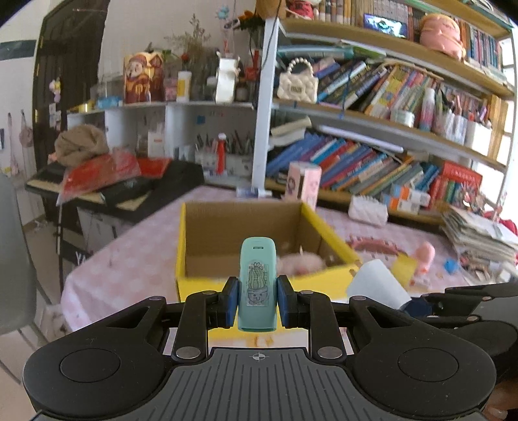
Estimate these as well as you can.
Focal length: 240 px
**How much is the width of the mint-green stapler-like case located at (258,285)?**
1.9 cm

**distance from camera to the mint-green stapler-like case located at (258,285)?**
12.5 cm

